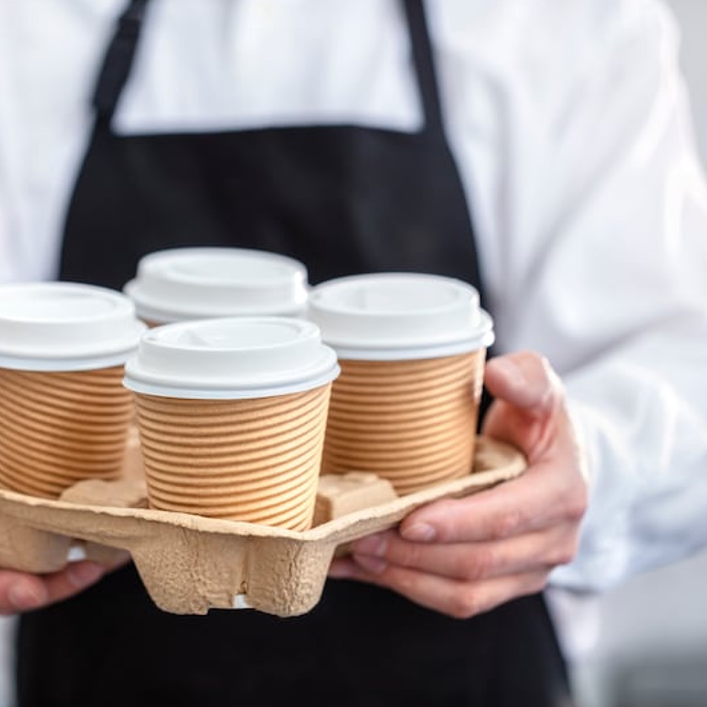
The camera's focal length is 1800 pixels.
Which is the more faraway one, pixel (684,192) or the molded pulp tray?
Pixel (684,192)

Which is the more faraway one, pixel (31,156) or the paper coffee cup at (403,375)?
Pixel (31,156)

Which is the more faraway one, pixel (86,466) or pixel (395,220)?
Pixel (395,220)

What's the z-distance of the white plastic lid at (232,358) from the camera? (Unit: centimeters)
Around 75.8 cm

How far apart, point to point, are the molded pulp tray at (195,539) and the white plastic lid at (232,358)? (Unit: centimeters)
Around 8.3 cm

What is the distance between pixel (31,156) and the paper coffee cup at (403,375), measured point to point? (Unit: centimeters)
Around 38.3 cm

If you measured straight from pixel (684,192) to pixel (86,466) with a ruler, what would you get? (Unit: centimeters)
Around 42.7 cm

